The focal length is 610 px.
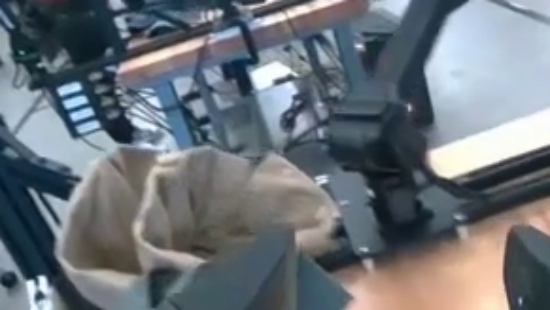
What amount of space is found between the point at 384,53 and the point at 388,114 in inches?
3.81

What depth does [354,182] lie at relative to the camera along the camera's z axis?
786mm

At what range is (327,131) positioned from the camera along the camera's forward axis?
637mm

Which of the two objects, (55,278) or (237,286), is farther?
(55,278)

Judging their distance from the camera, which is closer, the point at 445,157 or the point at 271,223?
the point at 271,223

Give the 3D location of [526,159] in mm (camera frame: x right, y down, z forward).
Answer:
(302, 5, 704)

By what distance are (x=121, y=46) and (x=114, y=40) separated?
3.7cm

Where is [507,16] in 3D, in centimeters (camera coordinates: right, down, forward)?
(153.6, -92.0, 389.2)

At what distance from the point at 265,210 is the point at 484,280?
22.6 centimetres

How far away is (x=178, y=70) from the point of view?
205.1 cm

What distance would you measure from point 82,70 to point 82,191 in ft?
5.850

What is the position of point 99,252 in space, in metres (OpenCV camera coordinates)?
(-0.131, 0.074, 0.479)

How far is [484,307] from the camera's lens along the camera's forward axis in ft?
1.784

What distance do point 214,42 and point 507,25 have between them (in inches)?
97.78

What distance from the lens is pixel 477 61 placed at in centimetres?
336.2

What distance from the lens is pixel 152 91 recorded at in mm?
2122

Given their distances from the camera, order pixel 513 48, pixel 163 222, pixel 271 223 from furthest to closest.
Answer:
pixel 513 48, pixel 271 223, pixel 163 222

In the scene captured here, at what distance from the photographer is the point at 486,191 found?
69.3 centimetres

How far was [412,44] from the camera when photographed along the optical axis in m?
0.662

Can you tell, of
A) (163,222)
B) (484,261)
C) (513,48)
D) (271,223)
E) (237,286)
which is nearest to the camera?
(237,286)

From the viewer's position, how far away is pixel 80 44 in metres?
2.274

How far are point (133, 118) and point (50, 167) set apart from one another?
5.444ft
